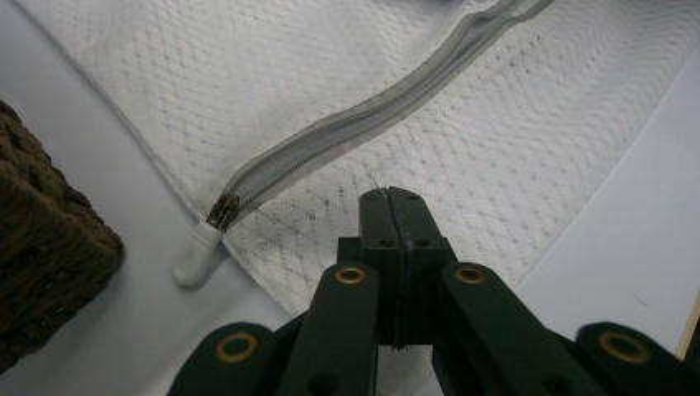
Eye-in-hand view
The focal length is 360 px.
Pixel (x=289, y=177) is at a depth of 124 millimeters.
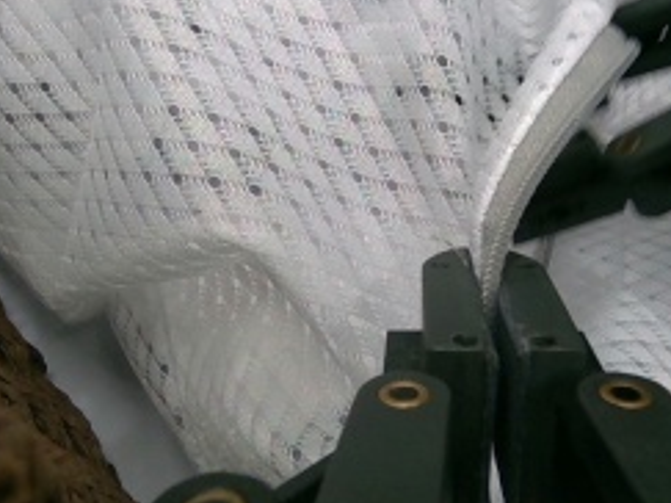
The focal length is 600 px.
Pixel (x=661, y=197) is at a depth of 126 millimeters.
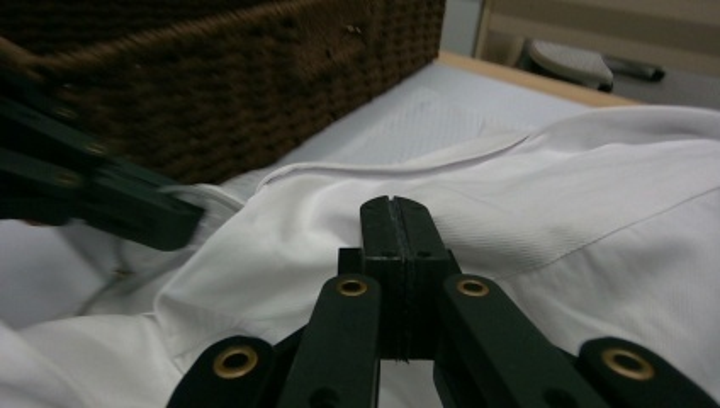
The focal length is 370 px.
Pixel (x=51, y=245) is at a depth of 241 millimeters.
